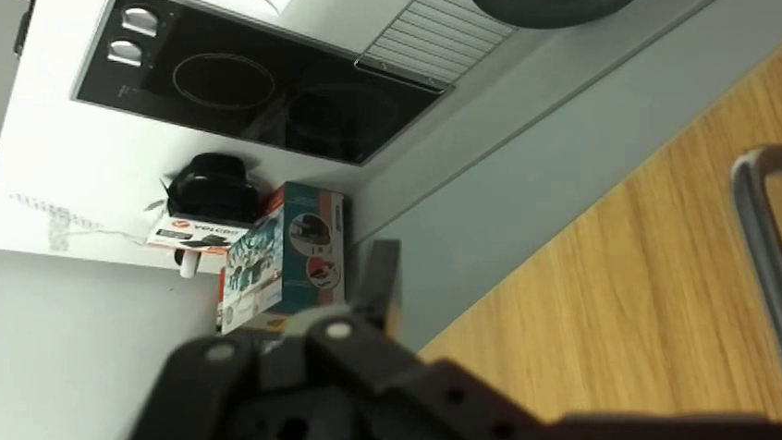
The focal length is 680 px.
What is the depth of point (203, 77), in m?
1.02
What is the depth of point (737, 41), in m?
0.76
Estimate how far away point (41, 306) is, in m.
1.58
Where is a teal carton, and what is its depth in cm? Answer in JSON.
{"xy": [285, 260], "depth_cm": 126.4}
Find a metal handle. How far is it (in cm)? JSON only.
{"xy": [762, 237], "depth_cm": 15.0}
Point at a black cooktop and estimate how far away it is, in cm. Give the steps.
Location: (199, 68)
Edges: (97, 36), (394, 136)
Size in pixels = √((394 − 97)² + (136 − 36)²) = 313 px
Physical size ≈ 49.6 cm
Depth = focal length × physical size ÷ size in pixels = 680 × 49.6 ÷ 313 = 107.8 cm
